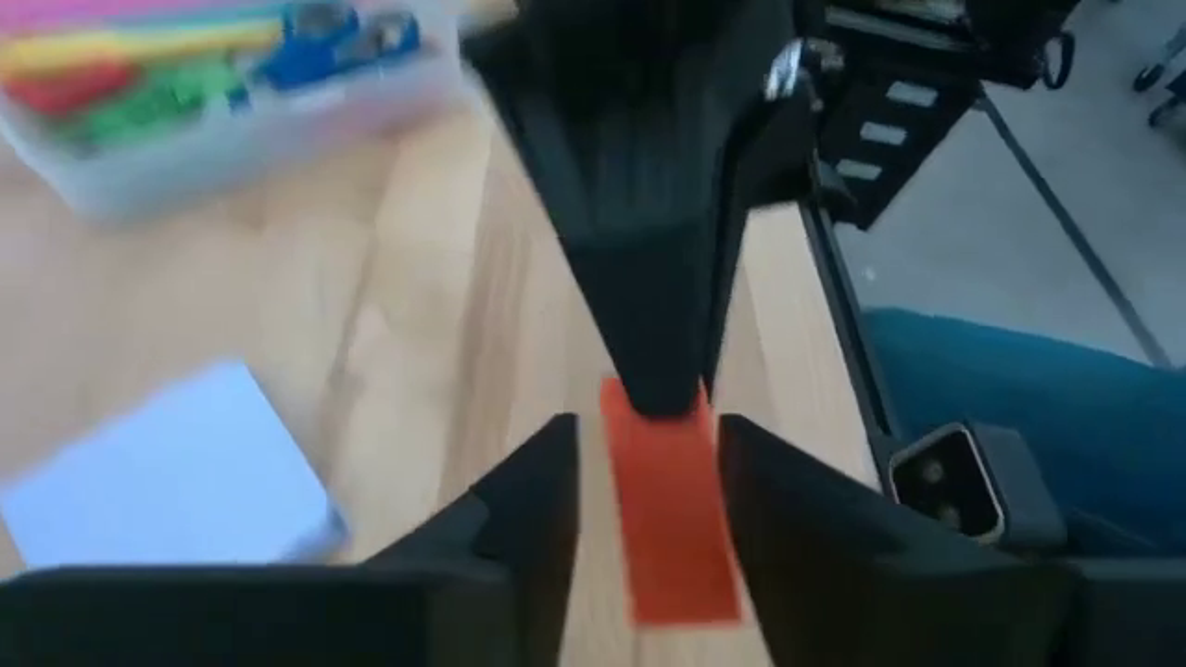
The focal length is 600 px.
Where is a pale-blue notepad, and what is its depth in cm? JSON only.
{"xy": [188, 488], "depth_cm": 18.6}
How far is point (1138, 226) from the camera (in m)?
1.835
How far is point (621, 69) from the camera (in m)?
0.110
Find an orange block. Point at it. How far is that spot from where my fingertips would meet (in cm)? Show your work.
Where the fingertips would meet: at (652, 443), depth ≈ 11.0 cm
Orange block: at (677, 543), depth ≈ 10.8 cm
Forward = object depth - fingertip depth = 10.8 - 11.0 = -0.2 cm
Right of the fingertips ≈ 0.4 cm
Down from the fingertips ≈ 1.8 cm
Distance = sqrt(forward^2 + right^2 + down^2) = sqrt((-0.2)^2 + 0.4^2 + 1.8^2) = 1.9 cm
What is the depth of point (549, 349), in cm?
26.1
